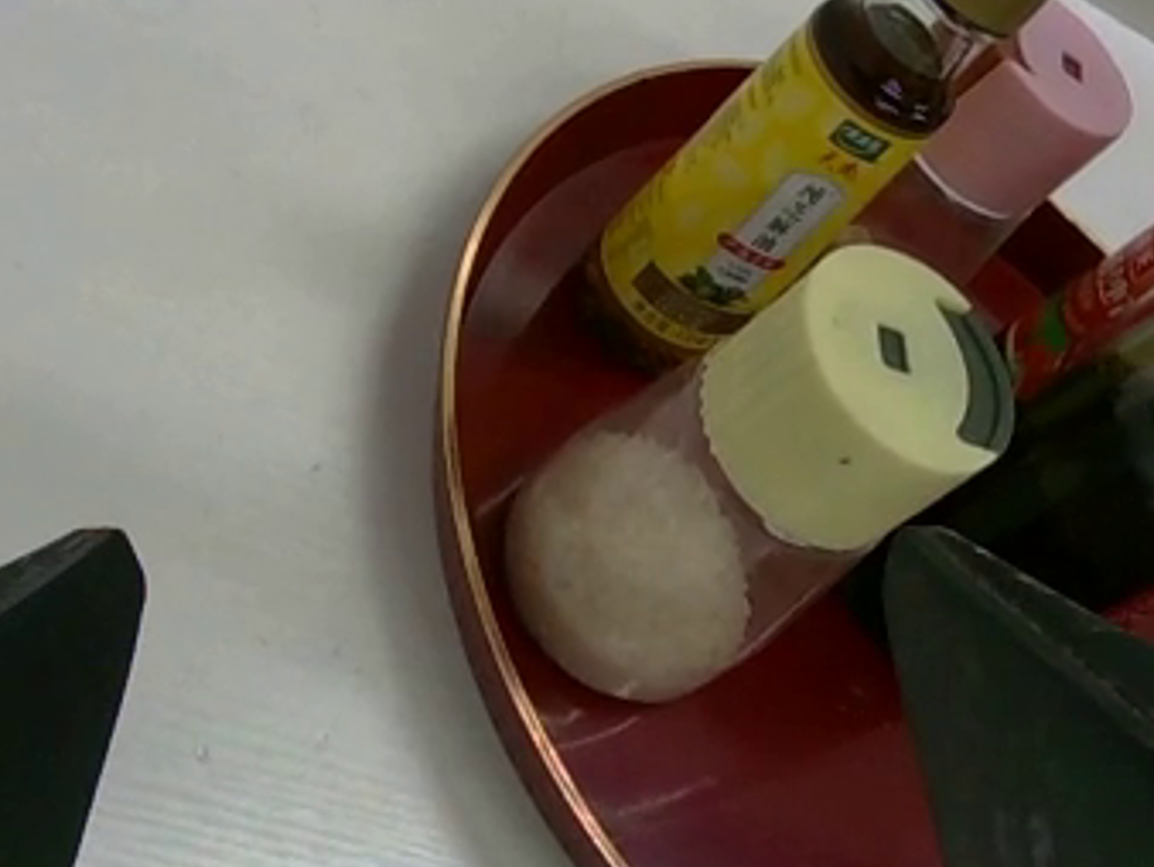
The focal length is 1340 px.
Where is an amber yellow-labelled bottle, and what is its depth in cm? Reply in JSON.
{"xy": [827, 121], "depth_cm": 27.6}
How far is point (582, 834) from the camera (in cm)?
26.0
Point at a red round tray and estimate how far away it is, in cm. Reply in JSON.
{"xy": [752, 827], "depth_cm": 29.9}
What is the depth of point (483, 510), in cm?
30.5
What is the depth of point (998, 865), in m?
0.113
